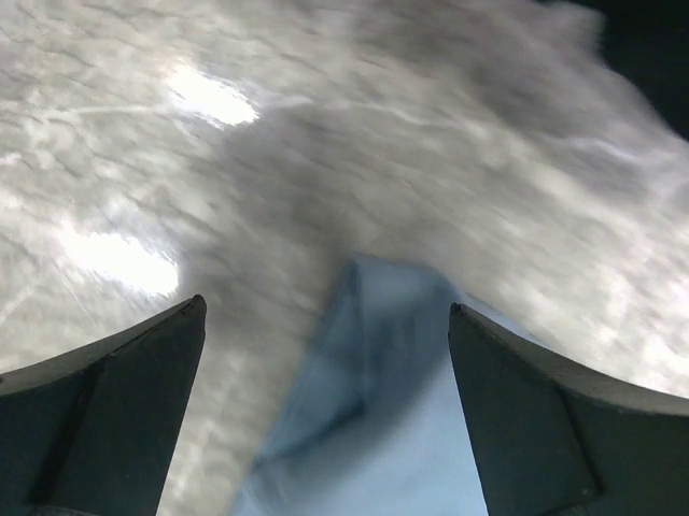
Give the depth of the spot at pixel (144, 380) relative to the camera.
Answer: Maybe 10.5 centimetres.
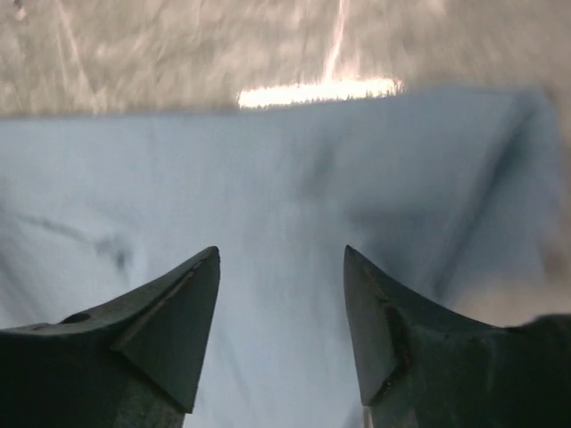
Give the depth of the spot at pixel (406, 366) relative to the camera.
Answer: Maybe 6.5 centimetres.
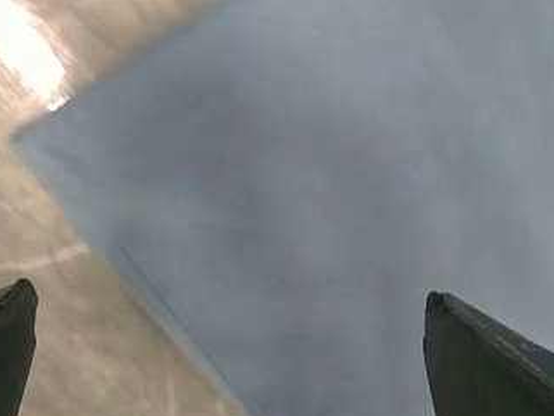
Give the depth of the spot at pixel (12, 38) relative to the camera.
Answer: Maybe 17.5 centimetres.
